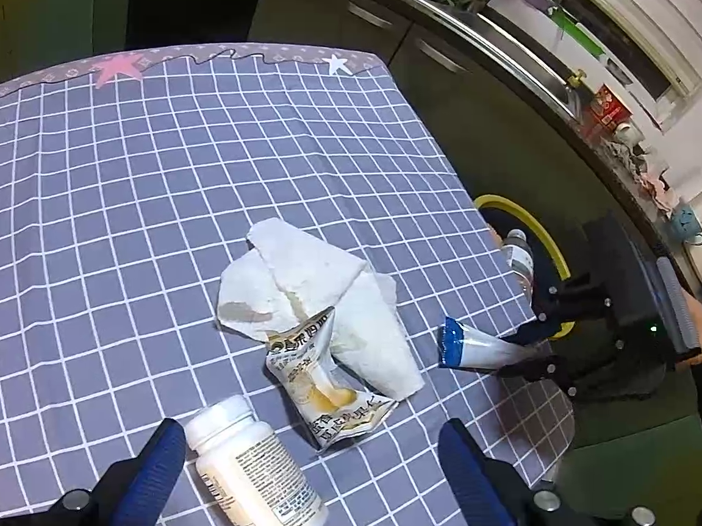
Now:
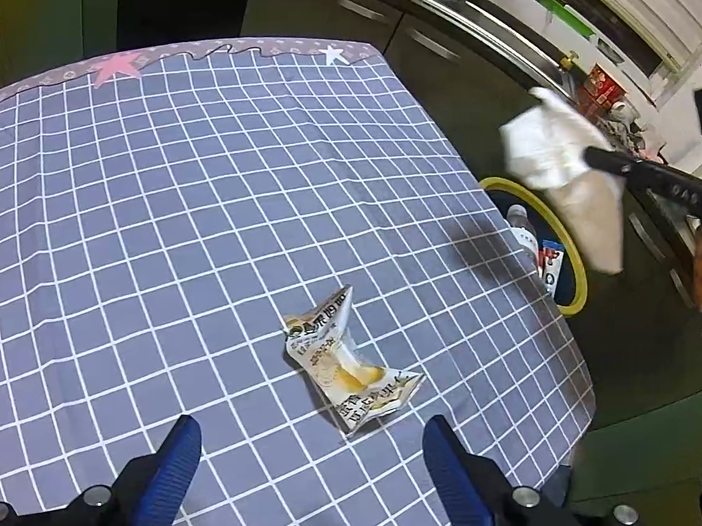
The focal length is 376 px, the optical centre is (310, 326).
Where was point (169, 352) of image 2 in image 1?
[152, 361]
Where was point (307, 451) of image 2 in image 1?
hidden
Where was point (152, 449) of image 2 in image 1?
[132, 454]
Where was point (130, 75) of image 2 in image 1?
[132, 76]
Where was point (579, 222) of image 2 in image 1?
moved
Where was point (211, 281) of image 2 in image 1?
[197, 293]
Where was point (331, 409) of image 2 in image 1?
[305, 425]
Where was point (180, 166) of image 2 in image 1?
[174, 173]
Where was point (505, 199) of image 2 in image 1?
[501, 219]
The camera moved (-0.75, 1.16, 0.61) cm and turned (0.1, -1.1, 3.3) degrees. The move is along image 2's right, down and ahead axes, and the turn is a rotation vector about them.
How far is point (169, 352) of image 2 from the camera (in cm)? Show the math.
Same point in image 1: (152, 361)
Lens distortion: too large to triangulate
Depth by eye ≈ 21.2 cm
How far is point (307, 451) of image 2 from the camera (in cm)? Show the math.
Same point in image 1: hidden, so can't triangulate
Depth by eye ≈ 21.2 cm
